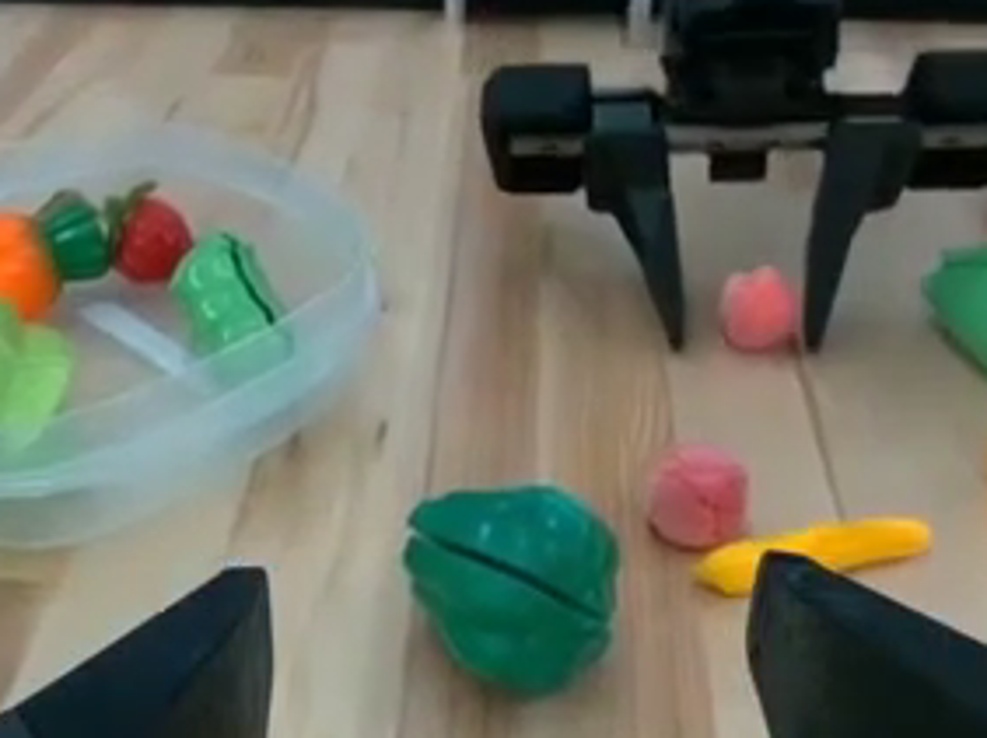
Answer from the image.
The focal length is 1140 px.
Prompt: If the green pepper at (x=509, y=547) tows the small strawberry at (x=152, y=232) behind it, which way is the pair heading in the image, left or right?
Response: right

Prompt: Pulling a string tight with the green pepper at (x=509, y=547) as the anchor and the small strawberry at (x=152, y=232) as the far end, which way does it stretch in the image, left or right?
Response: left

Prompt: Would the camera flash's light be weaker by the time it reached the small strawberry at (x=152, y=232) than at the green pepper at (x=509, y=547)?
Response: yes

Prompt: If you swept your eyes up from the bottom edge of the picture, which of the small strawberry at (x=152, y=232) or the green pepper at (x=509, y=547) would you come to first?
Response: the green pepper

